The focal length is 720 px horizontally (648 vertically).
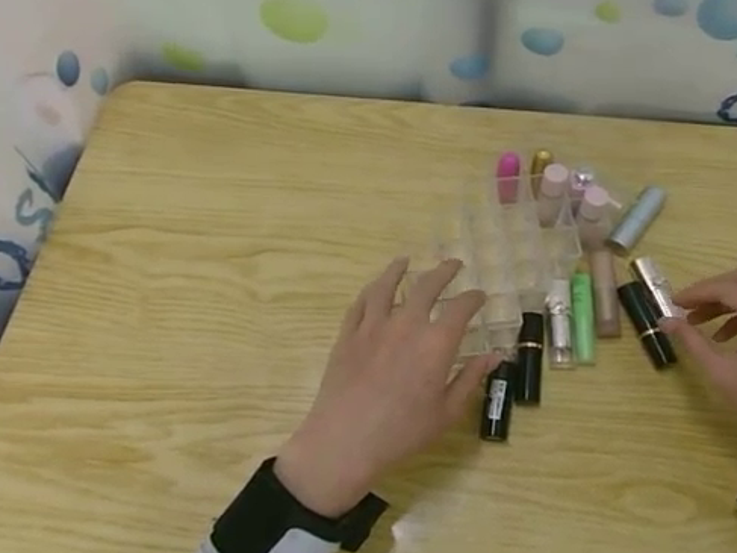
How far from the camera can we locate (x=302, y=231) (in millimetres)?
642

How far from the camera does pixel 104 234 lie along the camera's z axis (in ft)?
2.16

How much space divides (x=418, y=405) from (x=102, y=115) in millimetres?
468

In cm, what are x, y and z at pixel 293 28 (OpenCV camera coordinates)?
(-6.4, -23.8, 62.4)

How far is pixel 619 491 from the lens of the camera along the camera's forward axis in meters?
0.51

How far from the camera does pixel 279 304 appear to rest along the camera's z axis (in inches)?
23.93

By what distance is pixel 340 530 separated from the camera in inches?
16.03

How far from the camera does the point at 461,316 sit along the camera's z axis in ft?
1.53

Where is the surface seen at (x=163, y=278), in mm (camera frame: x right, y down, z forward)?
(-166, 0, 633)

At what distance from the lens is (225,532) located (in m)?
0.42

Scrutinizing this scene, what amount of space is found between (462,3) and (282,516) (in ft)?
1.44

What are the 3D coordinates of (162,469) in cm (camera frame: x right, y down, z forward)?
(-14.3, 15.2, 55.4)

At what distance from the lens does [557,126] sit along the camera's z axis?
2.171 ft

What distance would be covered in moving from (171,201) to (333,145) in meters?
0.15

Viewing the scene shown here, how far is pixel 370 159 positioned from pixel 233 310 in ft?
0.62

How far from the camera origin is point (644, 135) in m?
0.64
